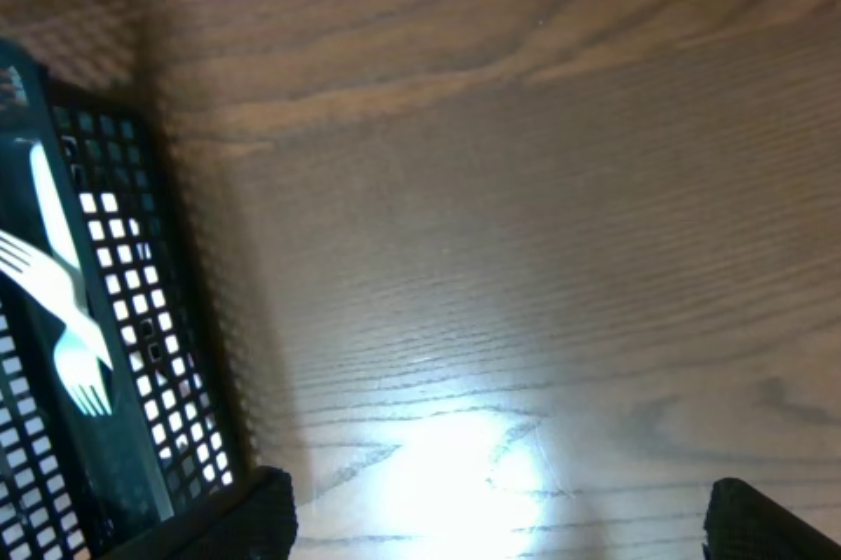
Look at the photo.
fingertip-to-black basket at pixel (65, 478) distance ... 14.0 in
